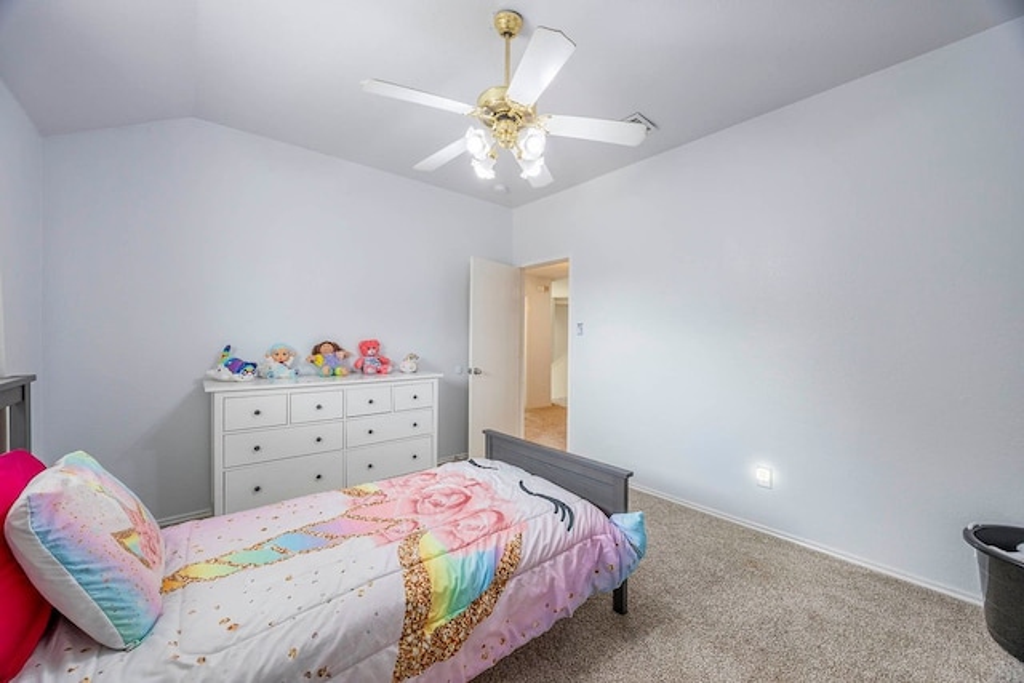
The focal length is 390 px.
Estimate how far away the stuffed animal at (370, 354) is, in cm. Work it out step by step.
Endpoints: (353, 363), (391, 363)
Real size ≈ 30.0 cm
Apparent size = 391 - 353 = 38 px
Distance from the camera = focal length × real size / apparent size = 390 × 30.0 / 38 = 307.9 cm
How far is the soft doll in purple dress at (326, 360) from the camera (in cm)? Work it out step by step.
Endpoints: (307, 358), (348, 358)
Real size ≈ 31.1 cm
Apparent size = 348 - 307 = 41 px
Distance from the camera = focal length × real size / apparent size = 390 × 31.1 / 41 = 295.8 cm
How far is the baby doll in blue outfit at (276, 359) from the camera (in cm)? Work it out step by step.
Endpoints: (259, 369), (298, 369)
Real size ≈ 27.2 cm
Apparent size = 298 - 259 = 39 px
Distance from the camera = focal length × real size / apparent size = 390 × 27.2 / 39 = 272.0 cm
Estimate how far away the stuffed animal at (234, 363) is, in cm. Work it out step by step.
Endpoints: (207, 372), (258, 372)
Real size ≈ 32.9 cm
Apparent size = 258 - 207 = 51 px
Distance from the camera = focal length × real size / apparent size = 390 × 32.9 / 51 = 251.6 cm
